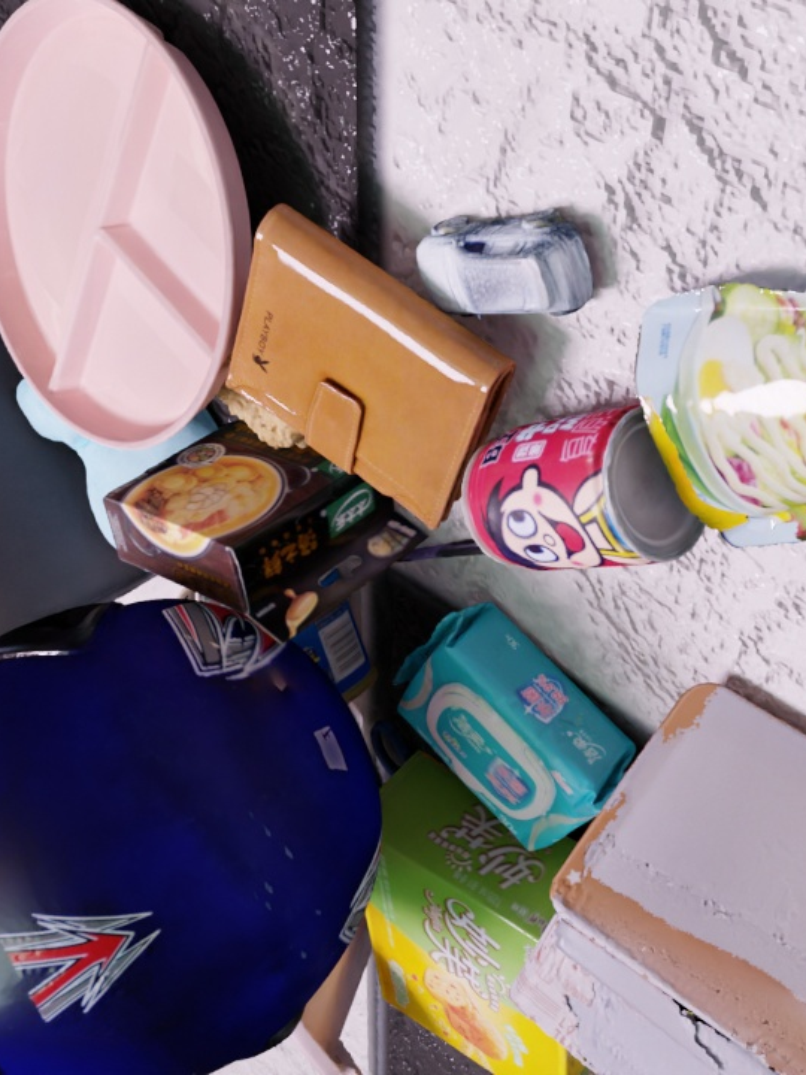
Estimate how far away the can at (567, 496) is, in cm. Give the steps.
Opposite edges: (465, 523), (702, 523)
Real size: about 10.2 cm
Size in pixels = 702 - 465 = 237 px
Focal length: about 1370 px
Depth = focal length * real size / size in pixels = 1370 * 10.2 / 237 = 59.0 cm
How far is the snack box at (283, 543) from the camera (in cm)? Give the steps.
Opposite edges: (106, 498), (424, 539)
Real size: about 16.9 cm
Size in pixels = sqrt((424 - 106)^2 + (539 - 498)^2) = 321 px
Depth = focal length * real size / size in pixels = 1370 * 16.9 / 321 = 72.1 cm
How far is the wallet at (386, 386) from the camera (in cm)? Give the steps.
Opposite edges: (245, 286), (478, 448)
Real size: about 13.1 cm
Size in pixels = sqrt((478 - 245)^2 + (448 - 286)^2) = 284 px
Depth = focal length * real size / size in pixels = 1370 * 13.1 / 284 = 63.2 cm
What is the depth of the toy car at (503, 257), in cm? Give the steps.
Opposite edges: (416, 262), (591, 262)
Real size: about 7.4 cm
Size in pixels = 591 - 416 = 175 px
Depth = focal length * real size / size in pixels = 1370 * 7.4 / 175 = 57.9 cm
